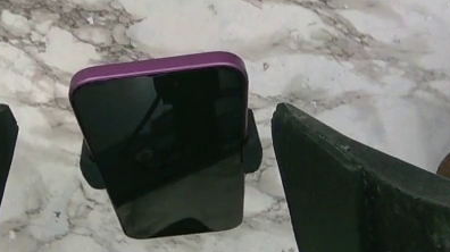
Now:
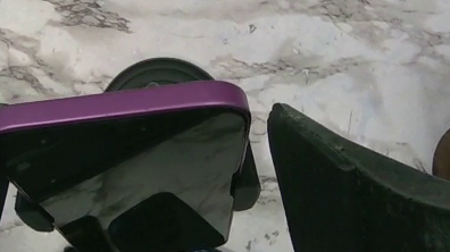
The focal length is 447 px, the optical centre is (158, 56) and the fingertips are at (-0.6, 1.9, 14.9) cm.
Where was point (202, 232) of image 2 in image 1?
[218, 206]
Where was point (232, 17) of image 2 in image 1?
[248, 57]
